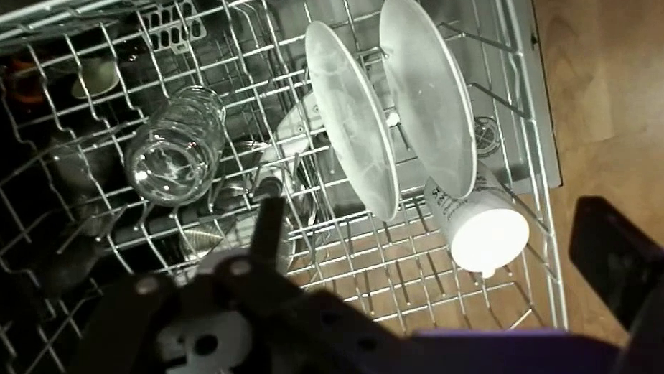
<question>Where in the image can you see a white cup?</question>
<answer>x=489, y=240</answer>
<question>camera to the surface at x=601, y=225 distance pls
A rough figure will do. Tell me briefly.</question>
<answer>Around 14 centimeters.</answer>
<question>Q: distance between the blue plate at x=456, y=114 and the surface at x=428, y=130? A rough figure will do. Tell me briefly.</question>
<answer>I can't tell, because I don't see any blue plate.</answer>
